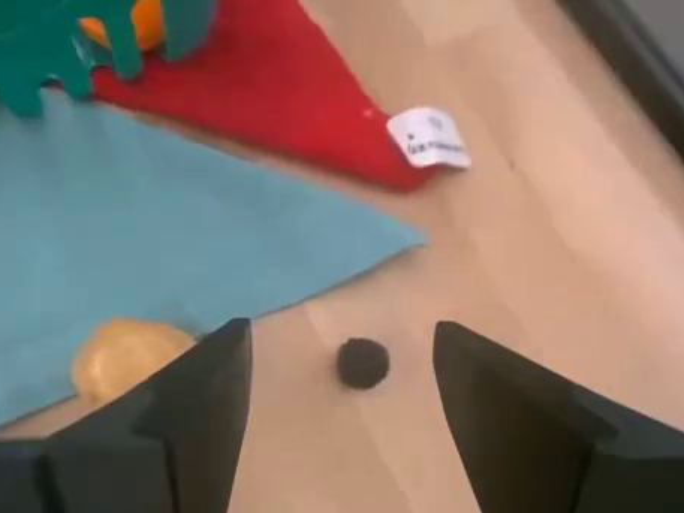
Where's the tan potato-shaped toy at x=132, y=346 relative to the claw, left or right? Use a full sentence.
In the photo, the tan potato-shaped toy at x=132, y=346 is found to the left of the gripper.
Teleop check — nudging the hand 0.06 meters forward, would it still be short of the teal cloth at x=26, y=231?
Yes.
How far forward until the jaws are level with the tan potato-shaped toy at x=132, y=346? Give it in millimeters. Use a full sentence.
For the fingertips to be even with the tan potato-shaped toy at x=132, y=346, the arm must advance 67 millimeters.
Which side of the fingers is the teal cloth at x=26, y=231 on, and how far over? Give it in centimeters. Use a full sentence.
The left/right gap between the gripper fingers and the teal cloth at x=26, y=231 measures 13.9 centimeters to the left.
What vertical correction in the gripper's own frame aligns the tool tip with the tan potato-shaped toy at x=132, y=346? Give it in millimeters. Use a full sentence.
The up/down move of the end effector in its own frame that lines it up with the tan potato-shaped toy at x=132, y=346 is 38 millimeters down.
